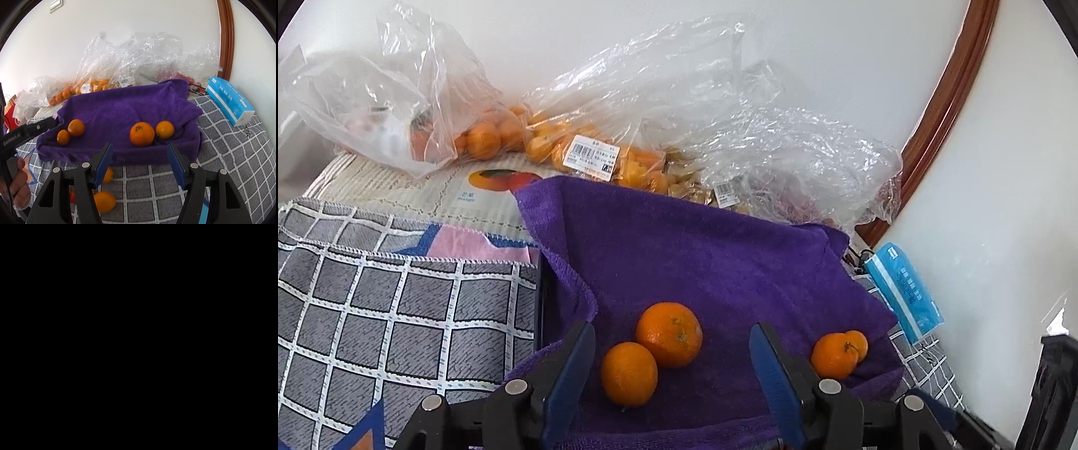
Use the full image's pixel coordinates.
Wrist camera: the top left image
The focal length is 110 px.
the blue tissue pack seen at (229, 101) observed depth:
19 centimetres.
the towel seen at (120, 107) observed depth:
28 centimetres.
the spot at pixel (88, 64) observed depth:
33 centimetres.
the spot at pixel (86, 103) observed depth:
30 centimetres.
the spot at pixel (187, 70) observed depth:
34 centimetres.
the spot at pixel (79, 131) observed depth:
21 centimetres.
